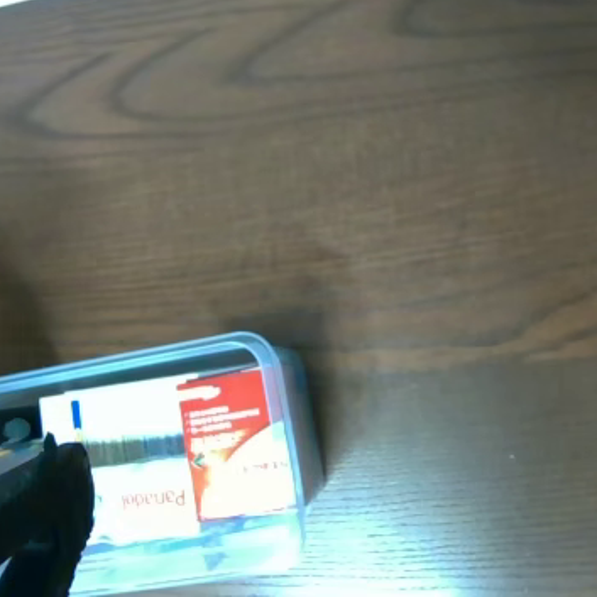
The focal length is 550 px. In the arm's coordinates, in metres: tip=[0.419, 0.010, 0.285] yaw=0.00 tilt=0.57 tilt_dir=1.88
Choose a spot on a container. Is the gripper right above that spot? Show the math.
Container: pixel (234, 545)
Spot straight below the gripper: (443, 386)
Gap right in the picture ≈ -0.130 m
Gap up in the picture ≈ -0.101 m
Picture right, in the arm's axes = (cos(yaw), sin(yaw)) = (cos(0.00), sin(0.00)) = (1.000, 0.000)
Picture up, in the arm's axes = (-sin(yaw), cos(yaw)) = (0.000, 1.000)
Move = gap right × picture right + gap up × picture up = -0.130 × (1.000, 0.000) + (-0.101) × (0.000, 1.000) = (-0.130, -0.101) m
Goal = tip + move = (0.419, 0.010) + (-0.130, -0.101) = (0.289, -0.091) m
Length of the move = √((-0.130)² + (-0.101)²) = 0.165 m
Lined up (within 0.02 m)? 0.165 ≥ 0.02, so no
